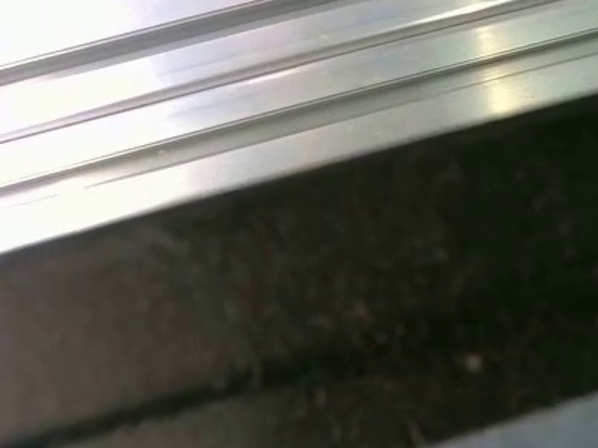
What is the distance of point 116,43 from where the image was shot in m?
0.210

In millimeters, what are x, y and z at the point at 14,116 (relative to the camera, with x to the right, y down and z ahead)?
(-96, -37, 210)

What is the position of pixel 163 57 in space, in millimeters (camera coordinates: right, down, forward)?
(-46, -58, 208)

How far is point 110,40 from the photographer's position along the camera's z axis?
0.211 m

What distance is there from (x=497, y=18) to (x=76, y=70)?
0.485 ft

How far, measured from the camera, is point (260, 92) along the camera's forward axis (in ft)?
0.672

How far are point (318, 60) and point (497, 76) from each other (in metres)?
0.063

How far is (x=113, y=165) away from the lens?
0.208m

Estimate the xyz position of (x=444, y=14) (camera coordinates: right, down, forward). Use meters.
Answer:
(0.051, -0.074, 0.202)

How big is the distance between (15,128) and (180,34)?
6.4 cm

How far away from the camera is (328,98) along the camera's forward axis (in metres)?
0.203

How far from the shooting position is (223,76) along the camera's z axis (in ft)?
0.676

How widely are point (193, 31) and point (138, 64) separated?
22 mm

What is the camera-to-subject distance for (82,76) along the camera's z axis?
0.210 metres

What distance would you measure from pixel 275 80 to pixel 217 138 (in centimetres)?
2.8

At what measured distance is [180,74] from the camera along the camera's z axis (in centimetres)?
20.7

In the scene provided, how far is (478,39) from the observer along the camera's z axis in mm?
200
